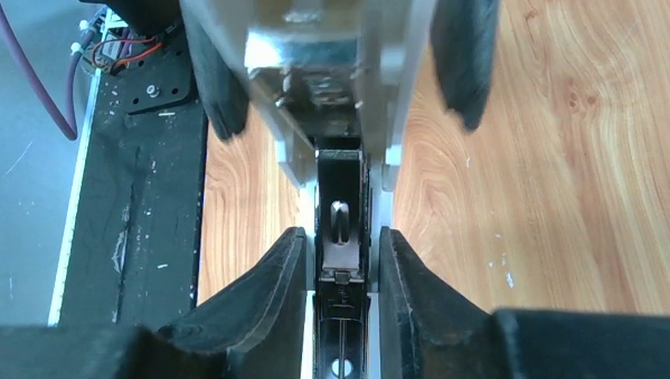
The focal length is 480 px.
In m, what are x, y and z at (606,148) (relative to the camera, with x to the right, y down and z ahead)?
(0.164, -0.025, 0.286)

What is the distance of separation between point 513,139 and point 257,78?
263 millimetres

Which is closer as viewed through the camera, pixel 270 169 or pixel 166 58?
pixel 270 169

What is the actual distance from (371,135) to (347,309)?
0.182 feet

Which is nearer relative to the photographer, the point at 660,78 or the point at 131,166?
the point at 660,78

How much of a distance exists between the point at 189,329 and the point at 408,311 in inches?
1.42

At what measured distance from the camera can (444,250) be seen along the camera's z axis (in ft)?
0.98

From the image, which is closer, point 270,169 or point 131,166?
point 270,169

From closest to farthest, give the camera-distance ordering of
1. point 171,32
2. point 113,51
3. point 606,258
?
point 606,258 < point 171,32 < point 113,51

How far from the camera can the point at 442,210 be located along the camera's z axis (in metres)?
0.31

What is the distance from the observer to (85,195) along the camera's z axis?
40.7 cm

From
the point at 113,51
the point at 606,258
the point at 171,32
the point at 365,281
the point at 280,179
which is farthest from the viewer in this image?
the point at 113,51

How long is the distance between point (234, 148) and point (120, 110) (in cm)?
13.0

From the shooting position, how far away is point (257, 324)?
0.255 feet

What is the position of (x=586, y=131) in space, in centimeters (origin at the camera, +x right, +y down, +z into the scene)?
(15.6, -3.6, 29.3)

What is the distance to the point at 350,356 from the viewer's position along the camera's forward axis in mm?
142

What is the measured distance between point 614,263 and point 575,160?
6.5 centimetres

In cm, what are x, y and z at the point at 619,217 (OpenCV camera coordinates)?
(16.2, 1.6, 27.1)

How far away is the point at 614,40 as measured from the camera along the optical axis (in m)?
0.31

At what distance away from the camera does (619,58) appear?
0.30 m

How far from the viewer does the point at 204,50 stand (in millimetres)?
74

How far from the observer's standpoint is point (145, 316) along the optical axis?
0.35 metres

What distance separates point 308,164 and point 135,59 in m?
0.38
